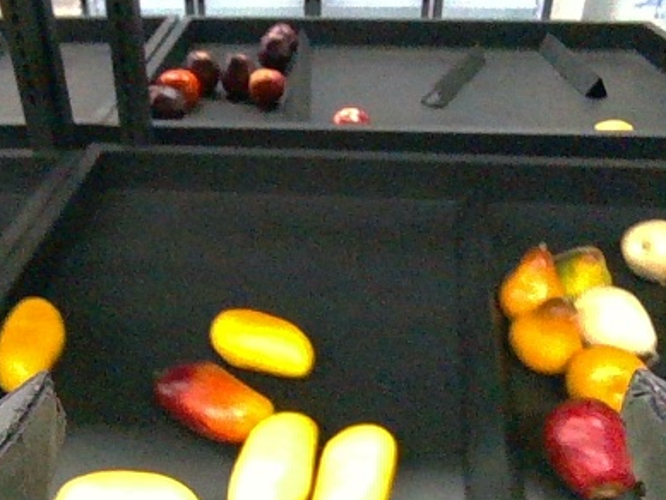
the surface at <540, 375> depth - 73.8 cm
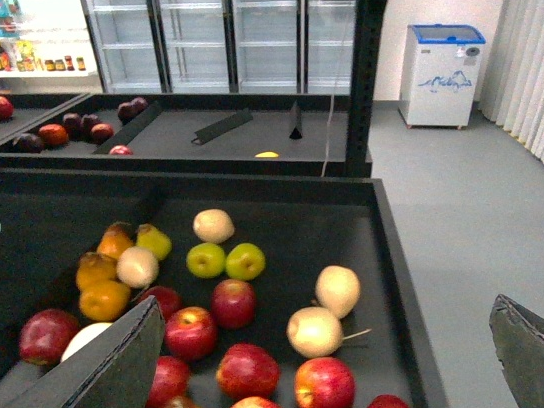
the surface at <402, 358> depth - 58.3 cm
